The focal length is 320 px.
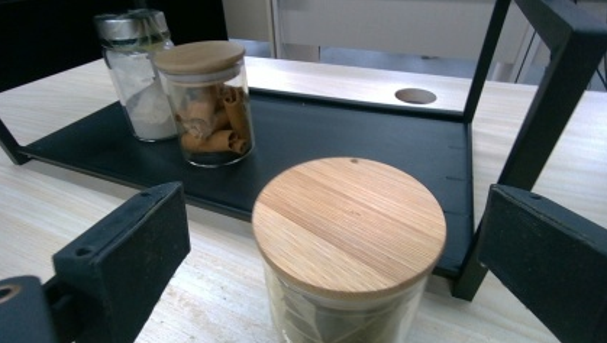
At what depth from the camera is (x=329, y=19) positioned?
1699 millimetres

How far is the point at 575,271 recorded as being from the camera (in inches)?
2.52

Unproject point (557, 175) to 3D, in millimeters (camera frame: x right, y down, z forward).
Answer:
(226, 4, 280)

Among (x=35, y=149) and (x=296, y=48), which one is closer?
(x=35, y=149)

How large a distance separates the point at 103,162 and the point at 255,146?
0.150m

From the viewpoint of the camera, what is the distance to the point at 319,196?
140 mm

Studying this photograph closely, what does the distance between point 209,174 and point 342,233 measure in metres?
0.197

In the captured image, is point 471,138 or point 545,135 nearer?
point 545,135

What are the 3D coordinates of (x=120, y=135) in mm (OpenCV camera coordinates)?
(-207, -41, 355)

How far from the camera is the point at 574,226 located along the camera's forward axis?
0.220 ft

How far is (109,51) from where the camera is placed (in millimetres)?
287

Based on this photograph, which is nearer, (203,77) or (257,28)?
(203,77)

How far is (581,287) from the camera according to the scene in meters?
0.063

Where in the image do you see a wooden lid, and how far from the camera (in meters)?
(351, 219), 0.129 meters

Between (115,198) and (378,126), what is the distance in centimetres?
27.3

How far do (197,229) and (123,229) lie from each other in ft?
0.613

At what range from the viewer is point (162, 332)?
0.589 feet

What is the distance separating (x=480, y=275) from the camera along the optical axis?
177mm
